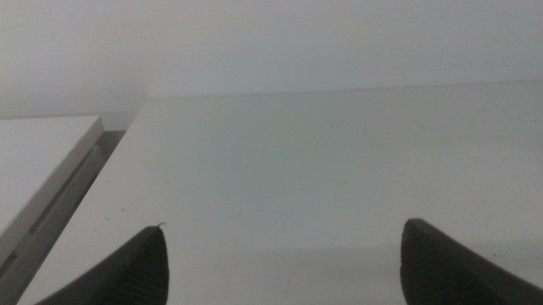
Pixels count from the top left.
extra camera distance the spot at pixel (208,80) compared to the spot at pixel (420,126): 9.4 centimetres.
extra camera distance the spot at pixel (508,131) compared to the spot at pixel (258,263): 16.5 centimetres.
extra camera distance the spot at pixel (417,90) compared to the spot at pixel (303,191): 21.1 centimetres.
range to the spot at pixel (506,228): 34.7 centimetres.
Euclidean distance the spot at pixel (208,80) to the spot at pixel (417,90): 33.4 centimetres.
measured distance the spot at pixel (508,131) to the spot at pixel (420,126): 10.7 centimetres.
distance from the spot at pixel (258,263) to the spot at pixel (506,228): 22.5 centimetres.
